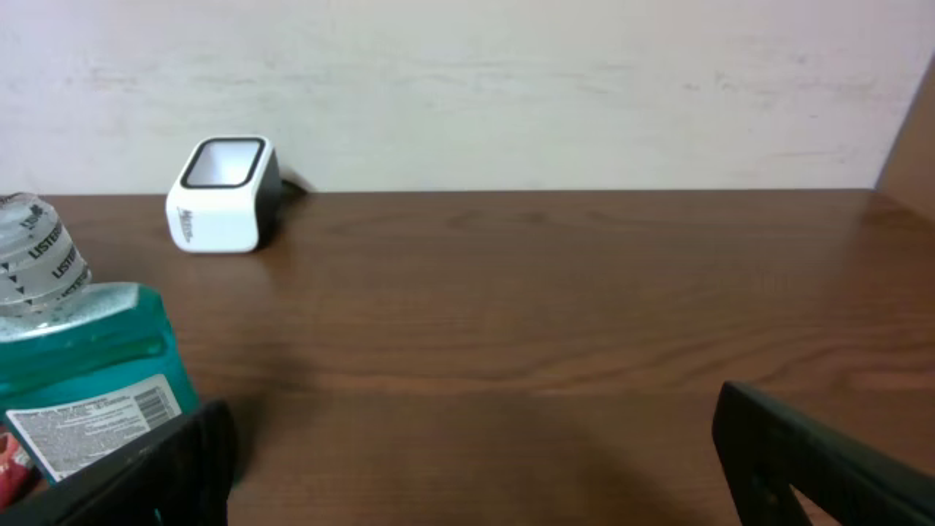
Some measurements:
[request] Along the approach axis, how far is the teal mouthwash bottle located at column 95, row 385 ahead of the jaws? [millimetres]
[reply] Around 77 mm
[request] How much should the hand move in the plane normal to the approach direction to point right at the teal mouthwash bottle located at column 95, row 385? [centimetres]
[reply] Left by 14.7 cm, down by 5.2 cm
